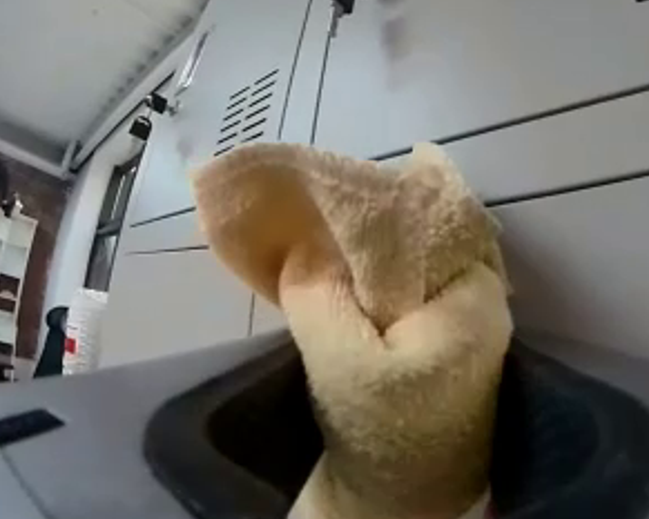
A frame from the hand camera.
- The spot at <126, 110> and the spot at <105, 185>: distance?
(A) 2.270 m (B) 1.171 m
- B
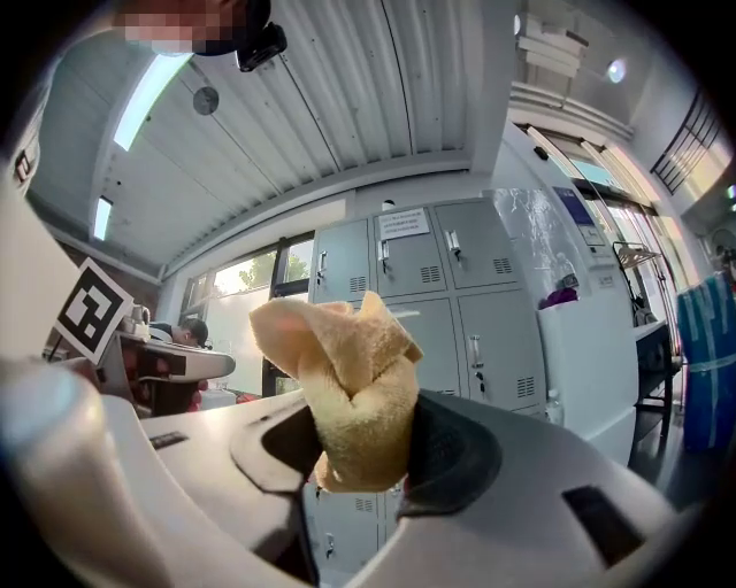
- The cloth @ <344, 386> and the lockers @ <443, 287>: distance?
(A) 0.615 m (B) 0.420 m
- A
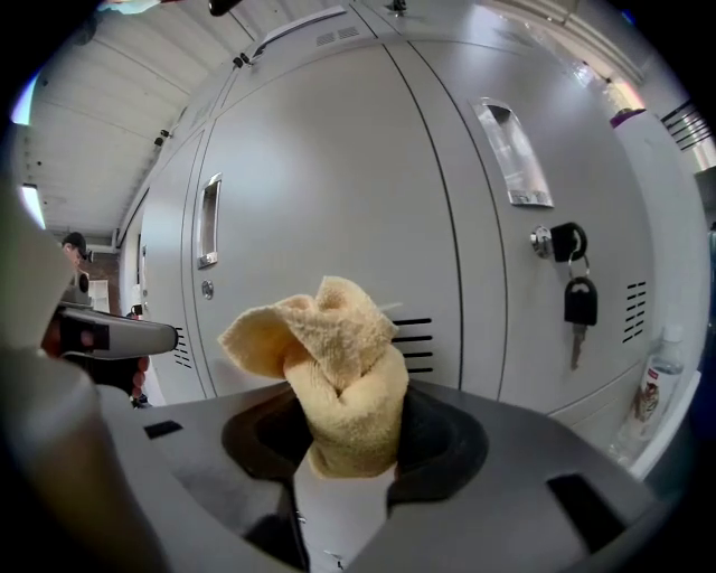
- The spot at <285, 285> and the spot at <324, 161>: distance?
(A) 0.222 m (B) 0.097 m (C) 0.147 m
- B
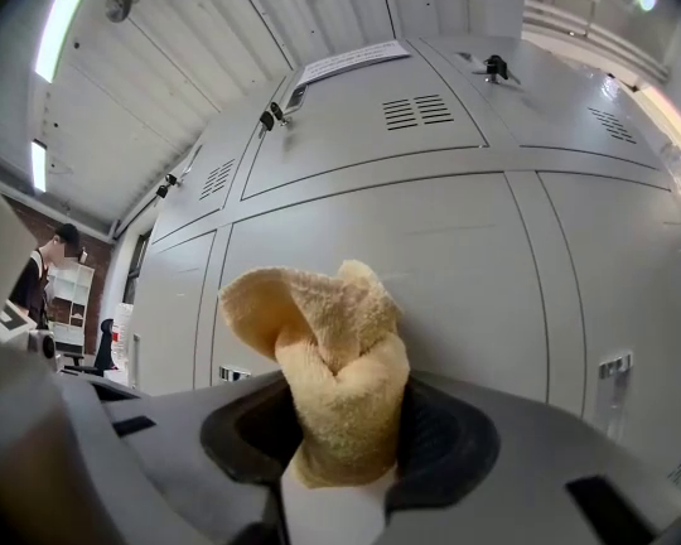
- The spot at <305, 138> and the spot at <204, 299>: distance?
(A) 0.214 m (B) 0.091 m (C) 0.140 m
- A
